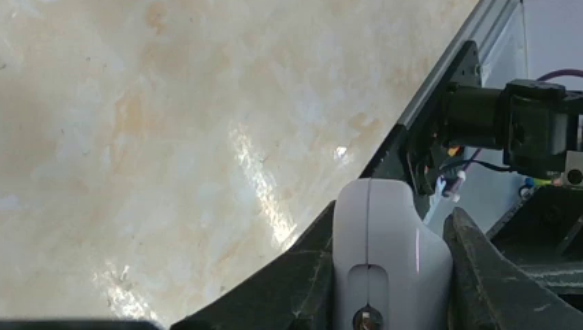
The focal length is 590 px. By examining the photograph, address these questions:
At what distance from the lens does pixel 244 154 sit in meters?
0.365

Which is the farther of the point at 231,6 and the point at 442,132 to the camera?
the point at 442,132

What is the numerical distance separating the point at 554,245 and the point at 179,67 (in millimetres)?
207

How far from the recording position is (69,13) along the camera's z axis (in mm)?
262

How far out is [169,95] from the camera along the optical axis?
0.312 m

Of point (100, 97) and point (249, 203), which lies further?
point (249, 203)

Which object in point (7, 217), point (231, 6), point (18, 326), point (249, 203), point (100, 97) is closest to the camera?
point (18, 326)

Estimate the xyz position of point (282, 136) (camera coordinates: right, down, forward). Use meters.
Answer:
(-0.004, -0.019, 0.395)

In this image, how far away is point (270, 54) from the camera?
1.219 ft

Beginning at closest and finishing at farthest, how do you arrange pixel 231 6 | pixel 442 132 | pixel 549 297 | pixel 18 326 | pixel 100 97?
1. pixel 18 326
2. pixel 549 297
3. pixel 100 97
4. pixel 231 6
5. pixel 442 132

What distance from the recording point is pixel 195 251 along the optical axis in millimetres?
344

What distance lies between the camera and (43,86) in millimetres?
259

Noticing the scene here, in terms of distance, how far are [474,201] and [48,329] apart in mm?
739

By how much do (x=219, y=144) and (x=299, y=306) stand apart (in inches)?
10.52

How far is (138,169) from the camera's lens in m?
0.303

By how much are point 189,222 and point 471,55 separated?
41.8cm

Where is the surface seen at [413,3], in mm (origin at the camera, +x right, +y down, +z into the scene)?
(111, -147, 523)

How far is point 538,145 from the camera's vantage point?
50.9 cm

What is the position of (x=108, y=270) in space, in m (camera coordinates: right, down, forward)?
(-0.084, 0.049, 0.299)

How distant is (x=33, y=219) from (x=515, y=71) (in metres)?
0.706

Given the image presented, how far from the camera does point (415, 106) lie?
1.812ft

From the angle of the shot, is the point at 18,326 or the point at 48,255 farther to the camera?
the point at 48,255

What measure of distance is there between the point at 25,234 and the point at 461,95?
0.428 m
